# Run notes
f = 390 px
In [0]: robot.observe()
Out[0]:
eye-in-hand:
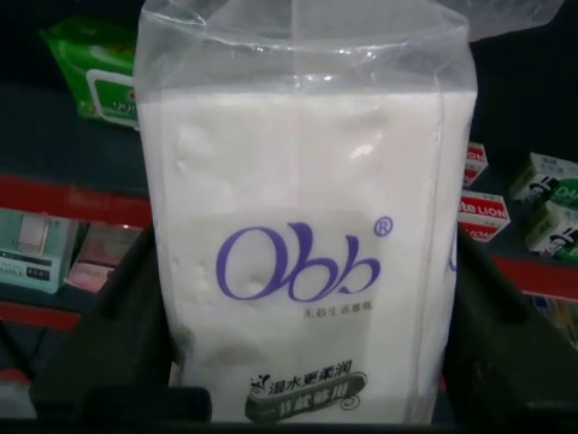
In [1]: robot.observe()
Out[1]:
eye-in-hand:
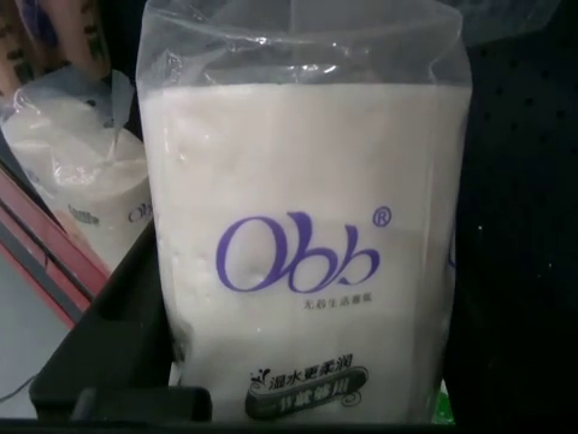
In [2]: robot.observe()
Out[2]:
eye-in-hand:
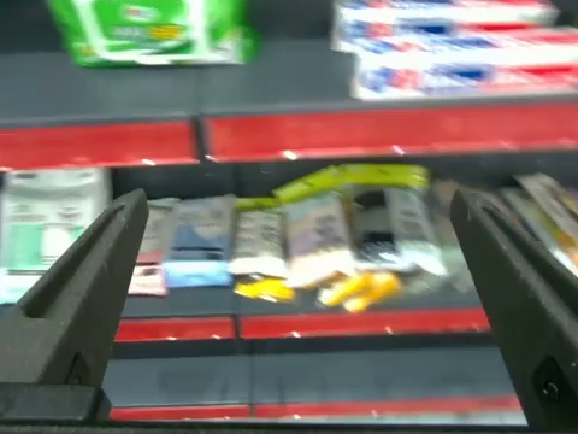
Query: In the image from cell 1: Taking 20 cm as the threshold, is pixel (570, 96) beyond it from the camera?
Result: yep
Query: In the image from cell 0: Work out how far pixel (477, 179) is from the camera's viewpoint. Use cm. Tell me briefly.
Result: The depth is 52.3 cm.
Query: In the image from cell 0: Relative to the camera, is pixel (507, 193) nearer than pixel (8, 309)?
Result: yep
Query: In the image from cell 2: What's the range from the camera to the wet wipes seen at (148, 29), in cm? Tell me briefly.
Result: The camera is 38.3 cm from the wet wipes seen at (148, 29).
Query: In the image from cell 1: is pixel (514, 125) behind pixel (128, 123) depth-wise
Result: yep
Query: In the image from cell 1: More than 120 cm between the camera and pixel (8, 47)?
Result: nope
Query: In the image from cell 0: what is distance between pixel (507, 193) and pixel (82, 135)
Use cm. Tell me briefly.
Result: That's roughly 53.0 cm.
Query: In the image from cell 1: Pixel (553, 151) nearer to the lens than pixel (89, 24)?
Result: yep
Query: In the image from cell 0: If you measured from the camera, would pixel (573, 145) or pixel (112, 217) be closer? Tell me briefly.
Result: Pixel (112, 217) sits closer.
